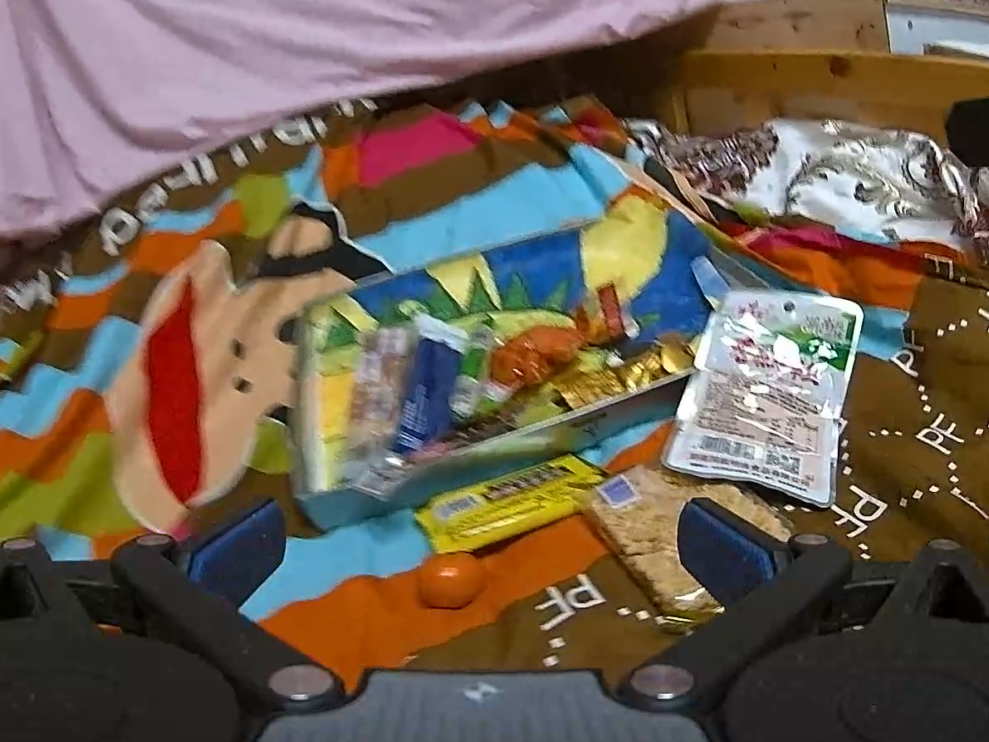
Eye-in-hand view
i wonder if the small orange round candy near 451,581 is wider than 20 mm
Yes.
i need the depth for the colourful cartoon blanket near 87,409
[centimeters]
40.8 cm.
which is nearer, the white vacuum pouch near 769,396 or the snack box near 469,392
The white vacuum pouch.
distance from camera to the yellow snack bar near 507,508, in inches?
13.1 in.
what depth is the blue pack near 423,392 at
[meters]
0.433 m.
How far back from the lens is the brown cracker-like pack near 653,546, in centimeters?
28.0 cm.
